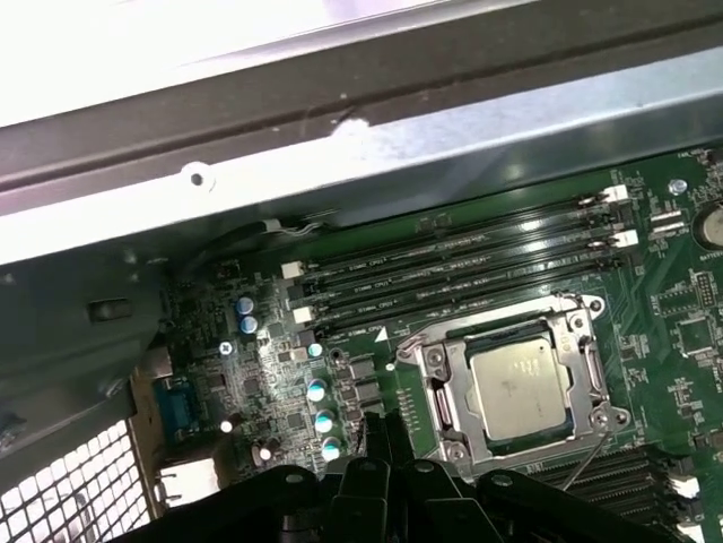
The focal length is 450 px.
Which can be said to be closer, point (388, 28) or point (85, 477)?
point (388, 28)

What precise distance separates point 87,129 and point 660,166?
0.786ft

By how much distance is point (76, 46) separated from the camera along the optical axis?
0.23m

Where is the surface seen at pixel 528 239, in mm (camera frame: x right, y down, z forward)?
(80, -19, 211)

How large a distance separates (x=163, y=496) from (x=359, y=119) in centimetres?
18.3

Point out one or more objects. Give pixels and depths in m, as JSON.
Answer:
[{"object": "cpu cover", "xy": [452, 398], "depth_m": 0.208}]

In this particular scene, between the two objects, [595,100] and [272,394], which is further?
[272,394]

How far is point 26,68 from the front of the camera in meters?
0.23

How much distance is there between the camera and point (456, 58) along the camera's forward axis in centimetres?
6.3

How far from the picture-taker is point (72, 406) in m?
0.13

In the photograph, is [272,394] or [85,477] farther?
[272,394]

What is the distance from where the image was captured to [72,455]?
0.468ft

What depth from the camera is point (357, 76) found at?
6.2 cm

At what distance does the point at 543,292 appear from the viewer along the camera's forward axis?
21.2 centimetres

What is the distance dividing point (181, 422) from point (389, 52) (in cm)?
19.2

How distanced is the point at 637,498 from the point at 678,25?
0.22 m

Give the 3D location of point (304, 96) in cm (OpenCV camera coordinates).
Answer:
(-0.8, -2.6, 6.2)

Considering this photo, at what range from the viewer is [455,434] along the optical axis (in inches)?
8.24
